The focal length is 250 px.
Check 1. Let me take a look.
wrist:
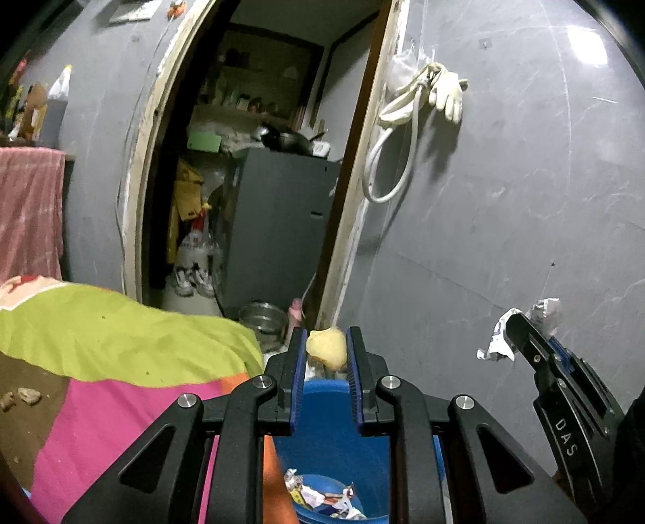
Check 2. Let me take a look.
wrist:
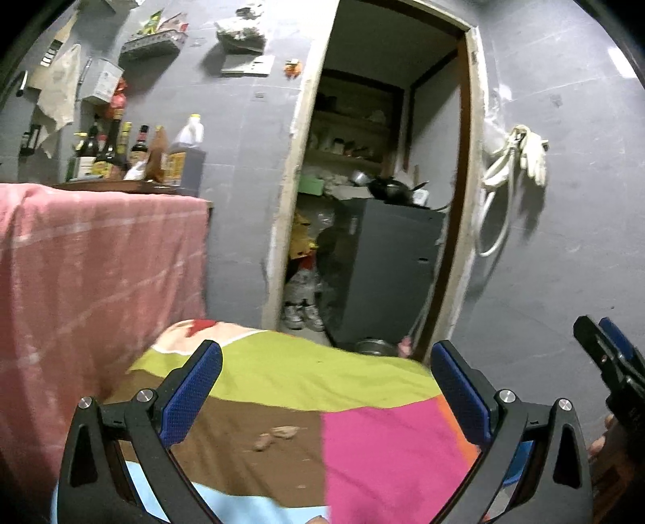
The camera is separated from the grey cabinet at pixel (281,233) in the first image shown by 44.0 in.
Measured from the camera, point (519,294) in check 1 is 16.6 in away.
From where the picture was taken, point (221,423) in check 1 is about 2.4 in away.
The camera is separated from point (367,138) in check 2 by 74.6 in.
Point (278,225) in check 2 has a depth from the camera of 29.6 in.
